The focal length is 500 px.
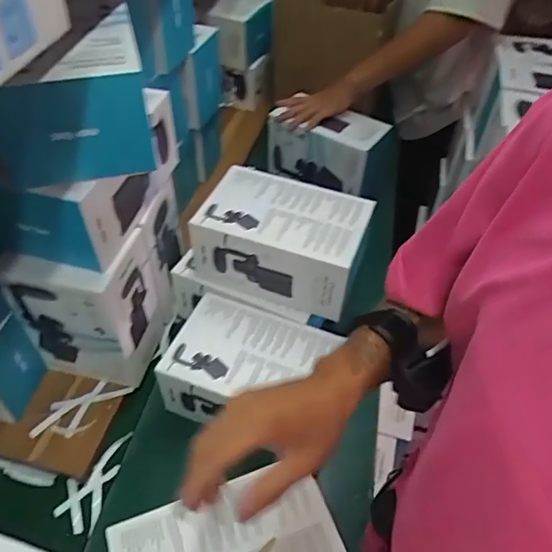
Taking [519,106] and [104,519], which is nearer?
[104,519]

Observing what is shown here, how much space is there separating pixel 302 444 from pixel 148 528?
0.272 meters

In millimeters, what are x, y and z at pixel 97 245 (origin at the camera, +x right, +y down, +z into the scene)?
(-206, -36, 574)

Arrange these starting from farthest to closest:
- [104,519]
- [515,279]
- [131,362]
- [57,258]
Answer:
1. [131,362]
2. [104,519]
3. [57,258]
4. [515,279]

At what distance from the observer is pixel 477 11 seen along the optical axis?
0.901 meters

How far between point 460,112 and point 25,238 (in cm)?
102.8

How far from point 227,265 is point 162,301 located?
0.136m

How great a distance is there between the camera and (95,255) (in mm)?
585

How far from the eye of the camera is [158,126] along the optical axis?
2.155ft

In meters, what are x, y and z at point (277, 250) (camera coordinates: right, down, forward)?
(0.002, -0.034, 0.663)

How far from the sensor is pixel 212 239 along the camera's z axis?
69.6cm

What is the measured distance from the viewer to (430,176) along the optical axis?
1235 millimetres

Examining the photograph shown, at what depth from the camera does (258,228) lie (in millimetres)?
682

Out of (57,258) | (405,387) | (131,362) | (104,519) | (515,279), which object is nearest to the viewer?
(515,279)

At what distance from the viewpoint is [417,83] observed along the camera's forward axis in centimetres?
114.1

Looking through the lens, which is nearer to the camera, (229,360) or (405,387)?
(405,387)

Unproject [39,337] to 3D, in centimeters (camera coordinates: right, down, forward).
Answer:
(-33.4, 8.7, 70.2)

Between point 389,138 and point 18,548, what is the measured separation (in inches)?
38.08

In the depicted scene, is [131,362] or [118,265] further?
[131,362]

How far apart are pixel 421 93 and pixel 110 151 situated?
2.753 feet

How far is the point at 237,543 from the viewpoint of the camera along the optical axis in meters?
0.524

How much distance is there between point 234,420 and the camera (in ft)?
1.161

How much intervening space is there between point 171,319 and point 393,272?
46.9 cm
